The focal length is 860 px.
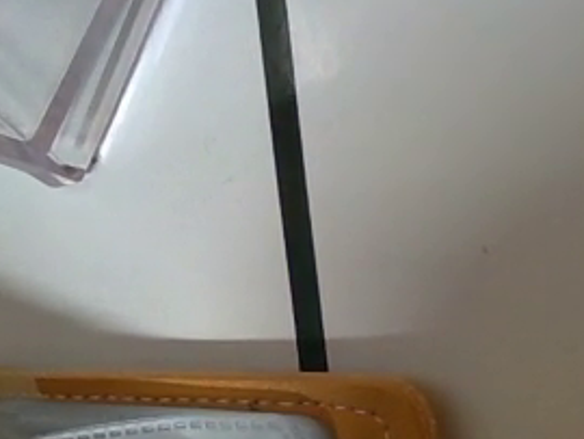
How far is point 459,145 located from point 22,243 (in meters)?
0.068

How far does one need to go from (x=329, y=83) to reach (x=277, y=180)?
13 millimetres

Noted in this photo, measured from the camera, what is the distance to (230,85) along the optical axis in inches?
3.89

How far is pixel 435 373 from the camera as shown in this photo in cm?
8.7

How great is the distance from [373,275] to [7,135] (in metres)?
0.060

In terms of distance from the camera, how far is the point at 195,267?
10.5 centimetres

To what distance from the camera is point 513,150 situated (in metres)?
0.080

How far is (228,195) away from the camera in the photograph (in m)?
0.101

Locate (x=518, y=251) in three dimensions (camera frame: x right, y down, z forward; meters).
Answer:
(0.022, 0.003, 0.081)

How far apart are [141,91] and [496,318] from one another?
52 millimetres

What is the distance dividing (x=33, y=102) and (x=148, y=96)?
0.021 metres

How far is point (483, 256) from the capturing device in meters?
0.083

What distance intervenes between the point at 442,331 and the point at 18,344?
0.069 metres

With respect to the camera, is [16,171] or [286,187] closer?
[286,187]

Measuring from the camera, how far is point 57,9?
114 mm

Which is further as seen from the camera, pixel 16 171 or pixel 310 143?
pixel 16 171

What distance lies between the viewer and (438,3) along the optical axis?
8.3 cm

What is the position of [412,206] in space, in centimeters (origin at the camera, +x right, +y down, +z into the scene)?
(1.2, -0.1, 8.7)

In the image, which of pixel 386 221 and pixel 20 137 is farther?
pixel 20 137

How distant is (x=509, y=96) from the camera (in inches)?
3.13

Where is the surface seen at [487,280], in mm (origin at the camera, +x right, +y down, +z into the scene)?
(19, 6, 83)
